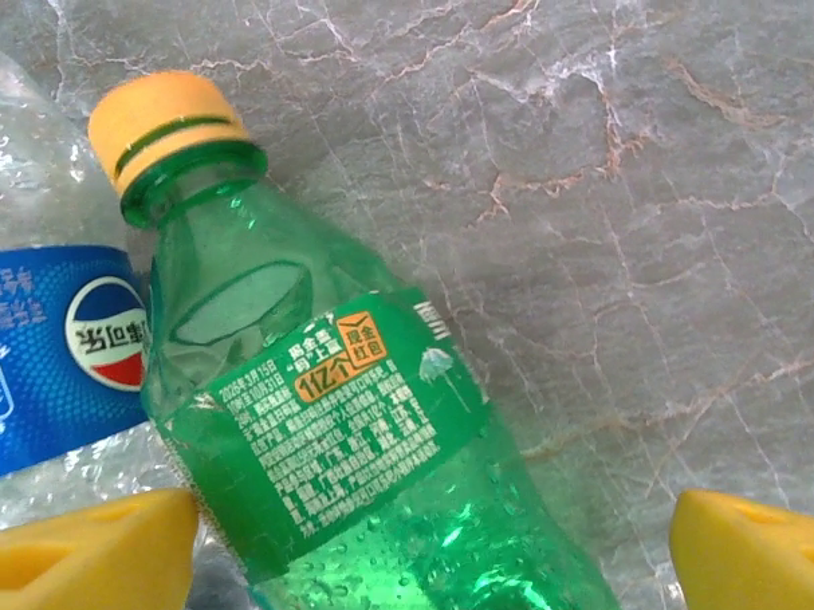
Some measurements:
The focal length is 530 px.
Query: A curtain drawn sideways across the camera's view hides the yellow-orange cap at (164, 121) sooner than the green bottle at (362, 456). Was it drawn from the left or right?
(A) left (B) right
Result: A
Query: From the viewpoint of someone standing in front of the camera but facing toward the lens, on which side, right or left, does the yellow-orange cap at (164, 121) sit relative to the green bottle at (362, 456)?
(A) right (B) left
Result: A
